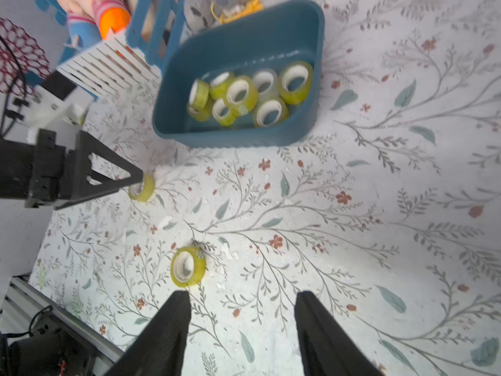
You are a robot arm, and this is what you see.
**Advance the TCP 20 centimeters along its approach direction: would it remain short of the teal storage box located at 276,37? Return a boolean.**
true

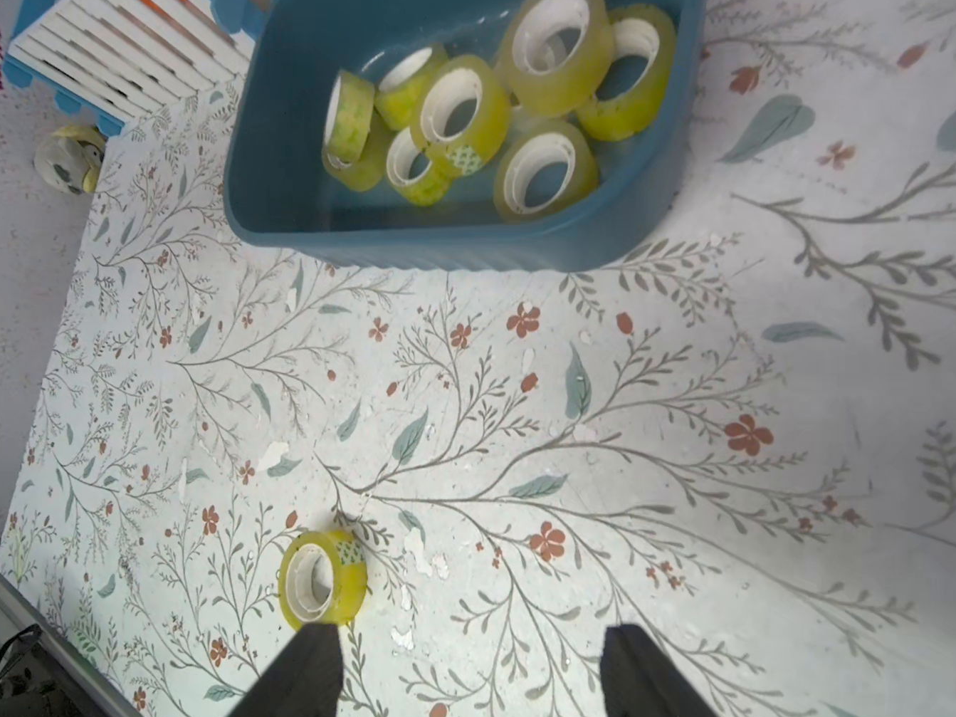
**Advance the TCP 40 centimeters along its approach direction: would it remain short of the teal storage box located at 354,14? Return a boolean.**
false

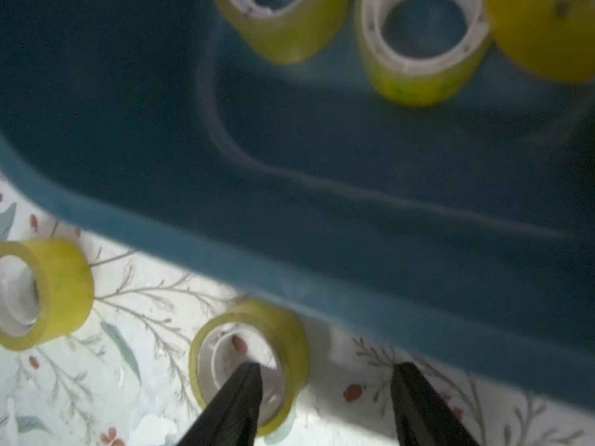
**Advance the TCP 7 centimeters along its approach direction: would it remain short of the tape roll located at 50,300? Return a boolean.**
false

